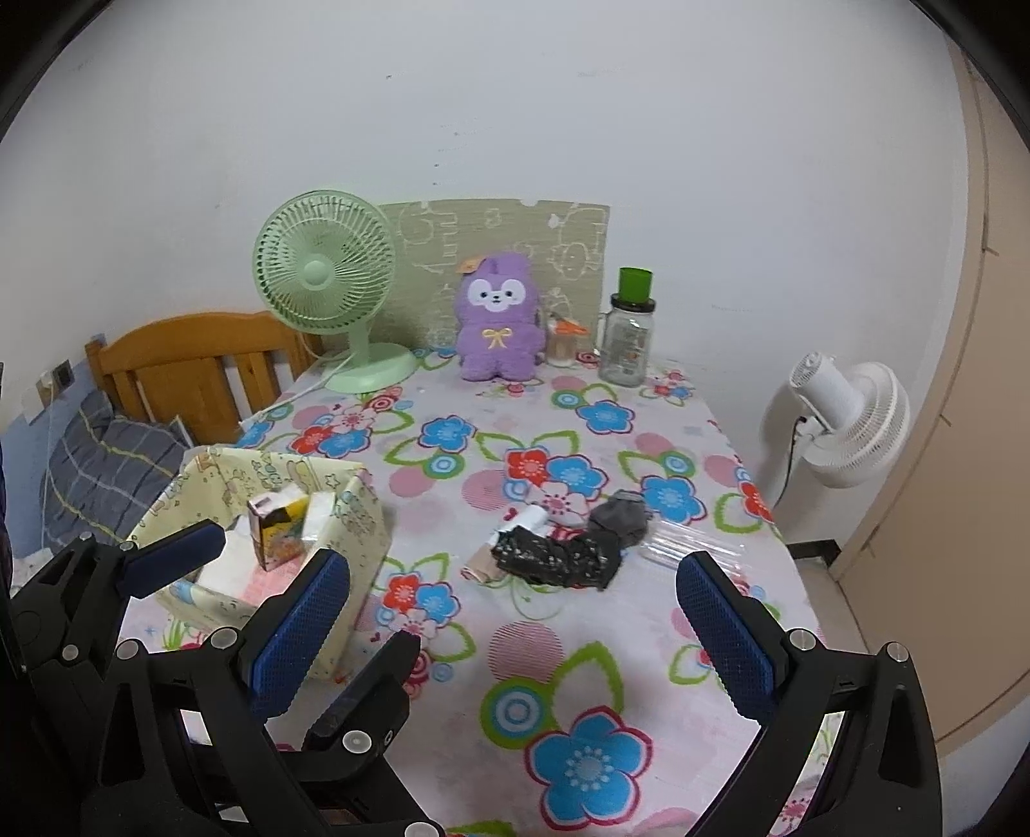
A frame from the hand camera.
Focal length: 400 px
Q: If the green desk fan located at (323, 251) tows the purple plush toy located at (495, 303) behind it, which way is the pair heading in the image, right or left?
A: left
Q: Looking at a transparency of this image from its reverse side, is the green desk fan located at (323, 251) to the right or left?
A: right
